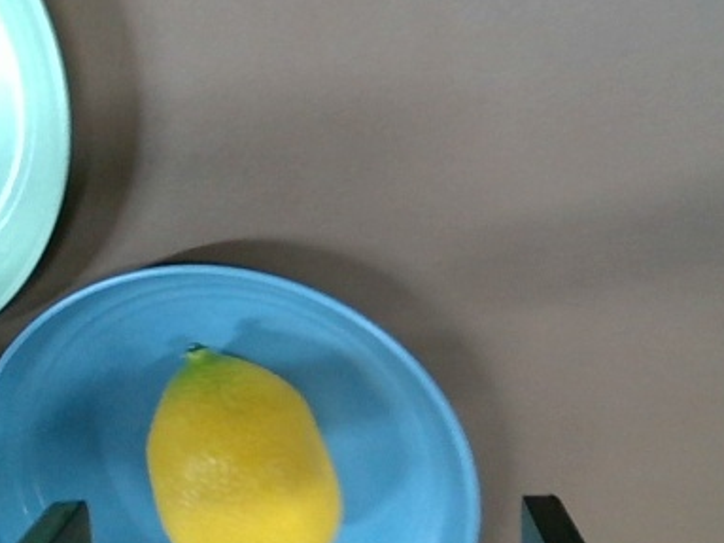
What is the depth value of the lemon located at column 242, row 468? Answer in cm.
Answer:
Approx. 23.8 centimeters.
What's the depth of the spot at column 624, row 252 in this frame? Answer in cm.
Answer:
Approx. 26.5 centimeters.
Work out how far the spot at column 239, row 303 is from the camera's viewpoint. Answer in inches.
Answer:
Approx. 10.7 inches.
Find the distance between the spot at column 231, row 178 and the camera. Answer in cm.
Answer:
Approx. 26.8 centimeters.
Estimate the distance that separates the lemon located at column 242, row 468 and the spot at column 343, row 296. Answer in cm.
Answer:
Approx. 7.5 centimeters.
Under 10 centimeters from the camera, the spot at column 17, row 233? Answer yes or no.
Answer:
No.
